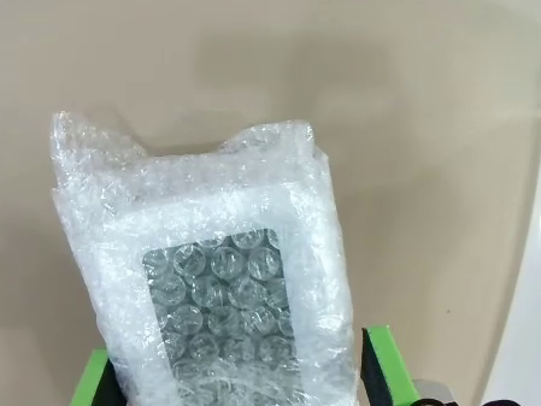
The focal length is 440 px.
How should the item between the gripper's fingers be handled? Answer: Gently, without squeezing hard
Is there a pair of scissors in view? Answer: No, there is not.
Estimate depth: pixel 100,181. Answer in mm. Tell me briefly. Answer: 120 millimeters from the camera.
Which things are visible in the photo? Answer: A bubble-wrapped item with a white frame and a dark panel, green and black gripper fingers, and a plain tan surface are visible.
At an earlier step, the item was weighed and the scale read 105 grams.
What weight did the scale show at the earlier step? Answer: 105 grams
